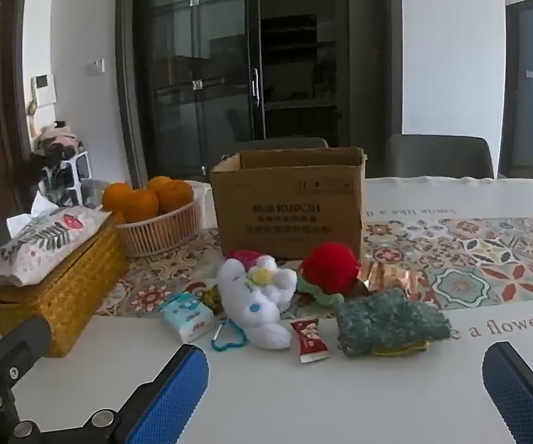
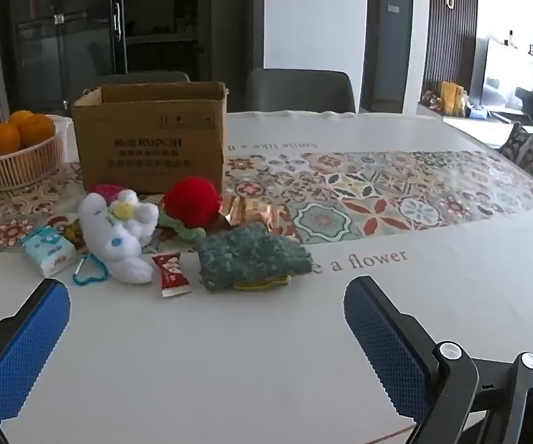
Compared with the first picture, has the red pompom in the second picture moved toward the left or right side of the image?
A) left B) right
A)
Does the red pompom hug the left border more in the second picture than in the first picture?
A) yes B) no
A)
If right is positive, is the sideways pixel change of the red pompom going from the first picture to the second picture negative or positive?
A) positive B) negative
B)
